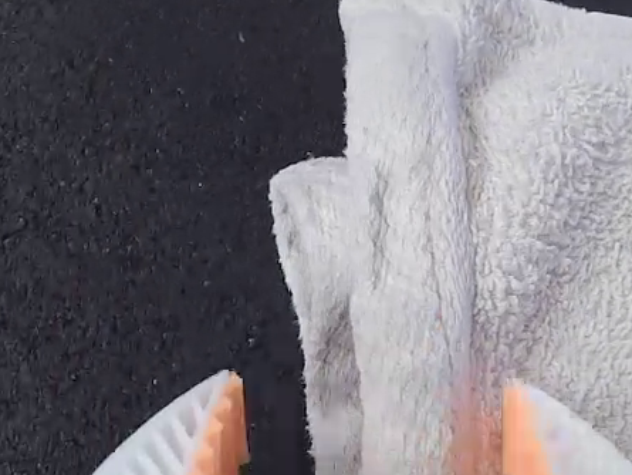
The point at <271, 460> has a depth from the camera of 127 millimetres.
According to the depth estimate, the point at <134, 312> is 133 millimetres from the camera.
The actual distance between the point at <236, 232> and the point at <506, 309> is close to 49 millimetres.
